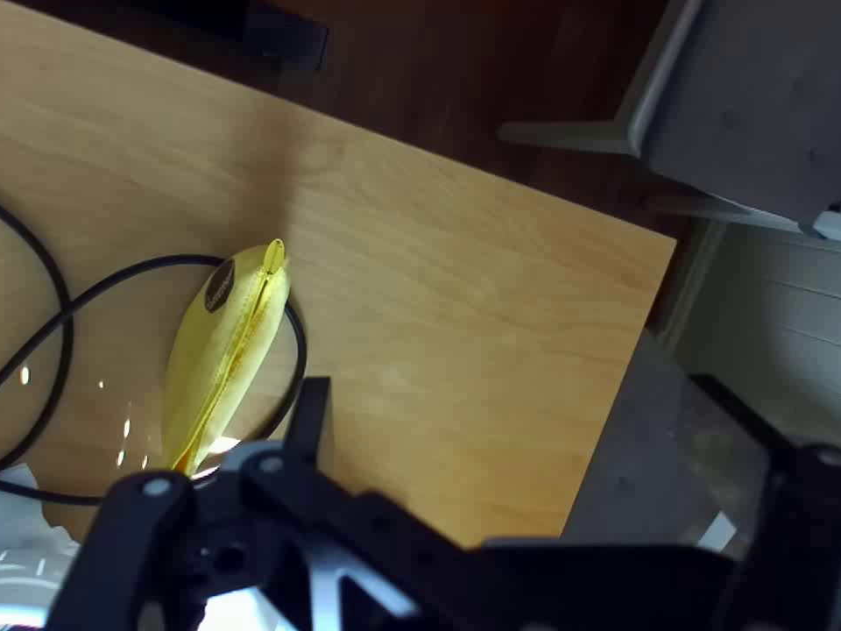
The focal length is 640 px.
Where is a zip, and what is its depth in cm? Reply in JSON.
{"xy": [236, 355], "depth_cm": 49.2}
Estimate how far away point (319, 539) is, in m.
0.092
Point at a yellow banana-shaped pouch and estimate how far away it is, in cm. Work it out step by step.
Pixel: (194, 355)
Edges: (176, 331), (256, 374)
Apparent size = sqrt((256 - 176)^2 + (374 - 331)^2) = 91 px
Physical size: about 7.7 cm
Depth = focal length * physical size / apparent size = 640 * 7.7 / 91 = 54.2 cm
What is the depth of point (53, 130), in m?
0.465
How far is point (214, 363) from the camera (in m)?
0.488
